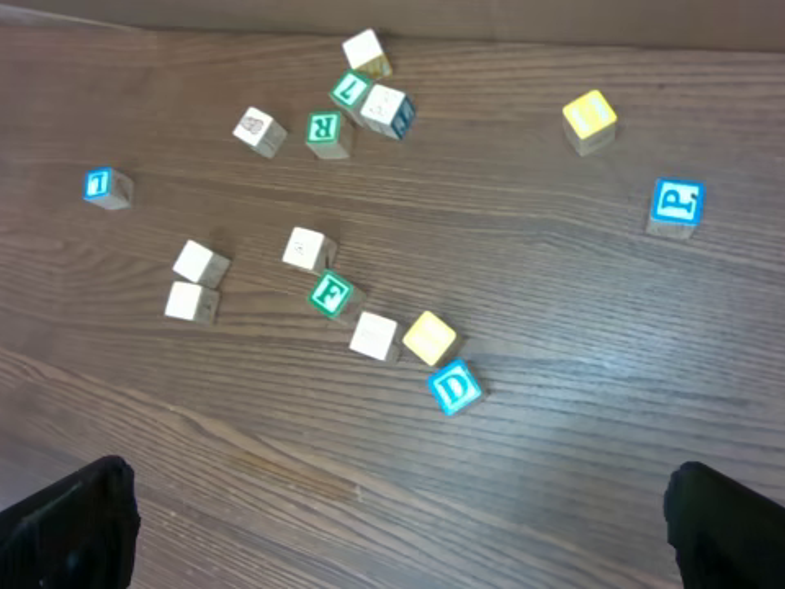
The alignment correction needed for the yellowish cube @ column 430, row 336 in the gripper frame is 1.1 centimeters to the right and 11.7 centimeters down.
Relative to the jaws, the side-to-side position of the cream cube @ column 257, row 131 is 14.3 centimeters to the left.
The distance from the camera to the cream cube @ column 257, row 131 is 47.5 centimeters.
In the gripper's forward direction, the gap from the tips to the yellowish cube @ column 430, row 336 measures 26.3 centimeters.
